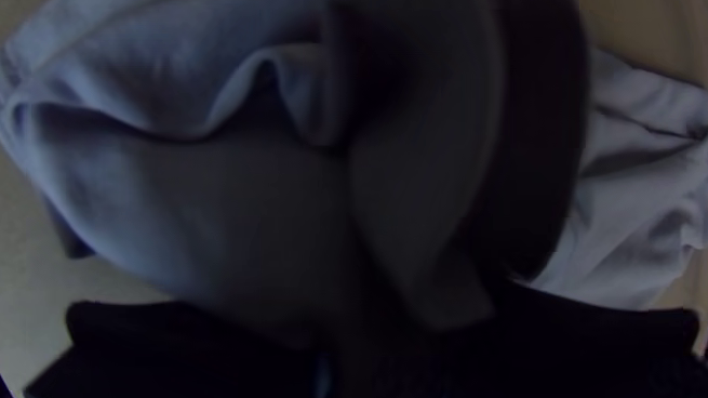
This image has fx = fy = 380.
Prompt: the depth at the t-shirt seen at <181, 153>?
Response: 87 mm.

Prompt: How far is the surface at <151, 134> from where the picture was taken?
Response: 86 mm.

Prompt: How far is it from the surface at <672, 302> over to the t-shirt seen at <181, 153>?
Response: 439 mm.

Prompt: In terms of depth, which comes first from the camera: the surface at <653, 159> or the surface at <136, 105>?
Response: The surface at <136, 105>.

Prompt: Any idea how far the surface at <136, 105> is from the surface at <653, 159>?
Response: 260 mm.

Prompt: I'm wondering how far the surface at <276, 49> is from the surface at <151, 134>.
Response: 40 mm.

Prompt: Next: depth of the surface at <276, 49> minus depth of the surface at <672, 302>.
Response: -184 mm.

